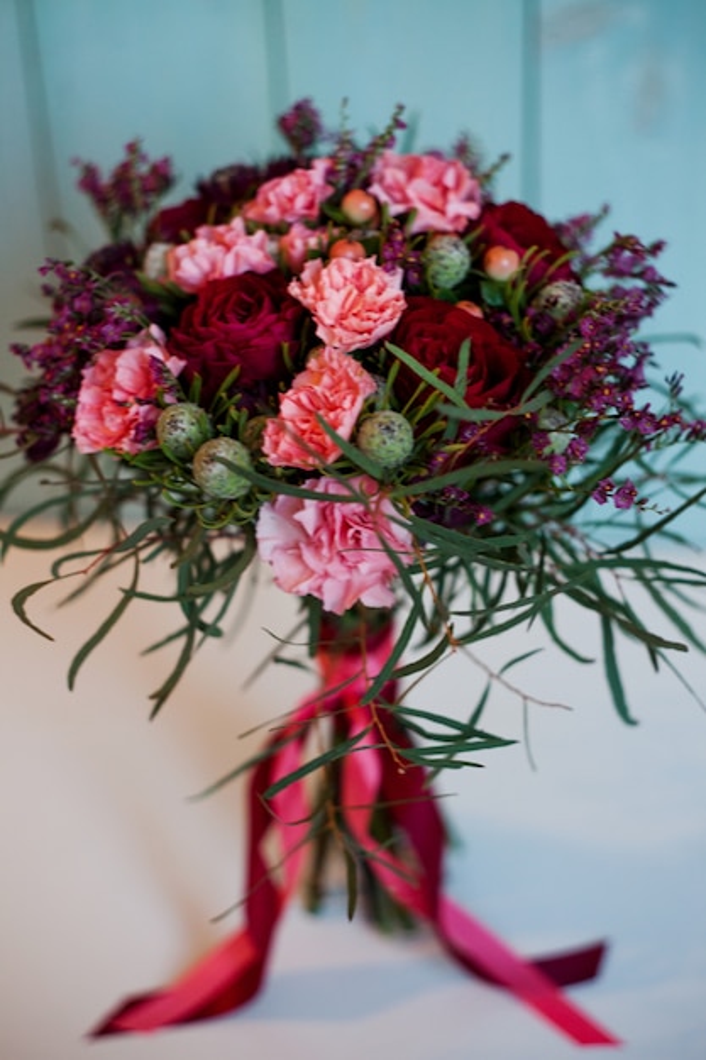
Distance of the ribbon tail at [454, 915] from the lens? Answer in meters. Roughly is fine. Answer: I'd estimate 0.81 meters.
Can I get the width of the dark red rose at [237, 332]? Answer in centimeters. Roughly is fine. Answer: Around 5 centimeters, I'd say.
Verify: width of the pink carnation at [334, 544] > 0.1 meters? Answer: No
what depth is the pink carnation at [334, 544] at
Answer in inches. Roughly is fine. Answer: Approximately 25 inches.
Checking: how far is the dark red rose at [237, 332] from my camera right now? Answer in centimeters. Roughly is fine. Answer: It's 63 centimeters away.
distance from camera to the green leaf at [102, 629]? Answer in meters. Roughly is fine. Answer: Depth: 0.66 meters.
